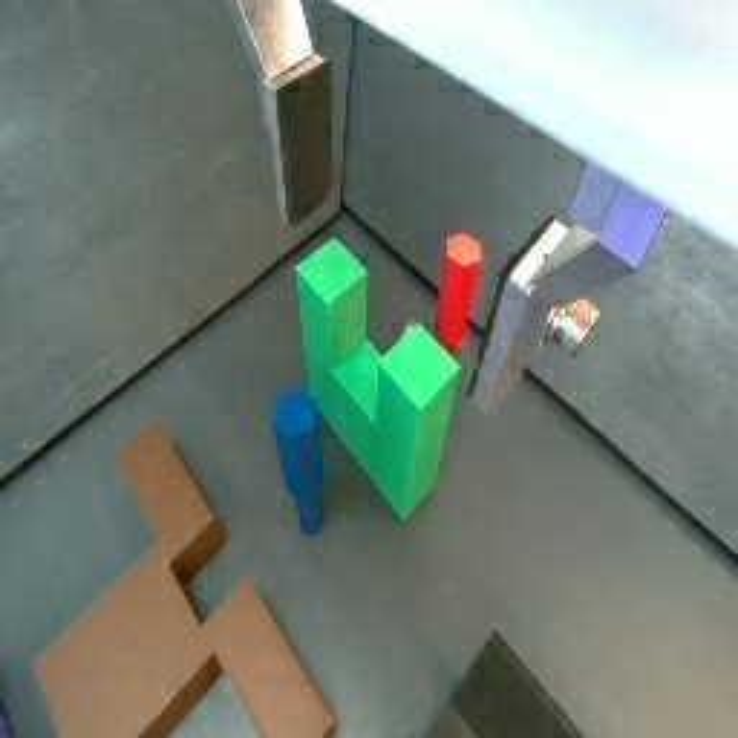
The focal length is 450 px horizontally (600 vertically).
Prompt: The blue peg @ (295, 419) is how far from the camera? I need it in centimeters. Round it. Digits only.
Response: 21

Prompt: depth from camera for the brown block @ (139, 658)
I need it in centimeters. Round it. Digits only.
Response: 23

